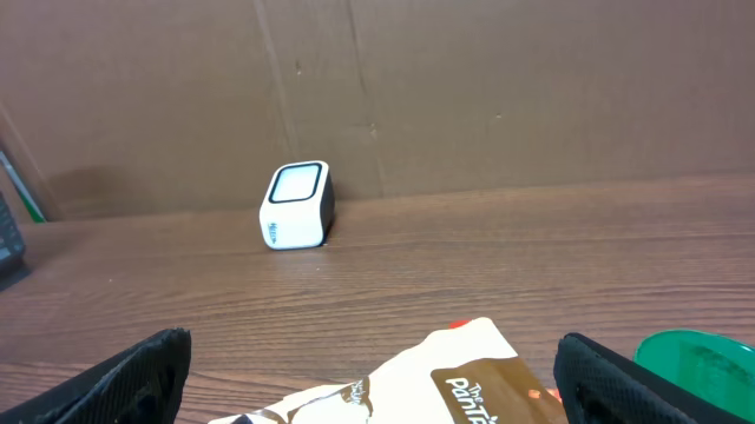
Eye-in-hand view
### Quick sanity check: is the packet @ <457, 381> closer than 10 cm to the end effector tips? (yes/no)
No

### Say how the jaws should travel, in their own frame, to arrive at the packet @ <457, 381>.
5.1 cm right, 12.5 cm down, 10.1 cm forward

